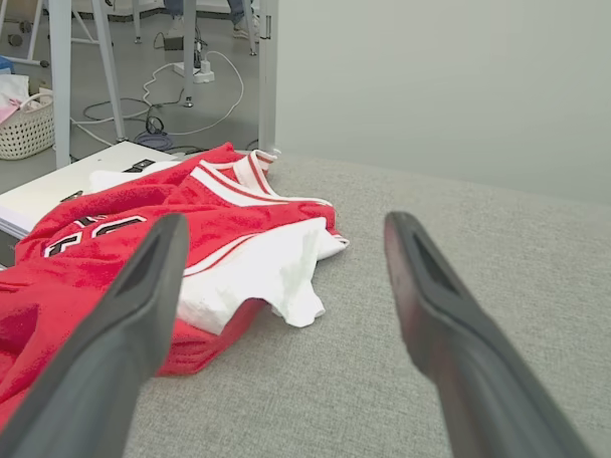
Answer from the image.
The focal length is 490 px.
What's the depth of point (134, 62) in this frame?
about 212.6 centimeters
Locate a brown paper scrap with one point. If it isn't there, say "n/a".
n/a
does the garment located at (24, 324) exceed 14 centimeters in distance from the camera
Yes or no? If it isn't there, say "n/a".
yes
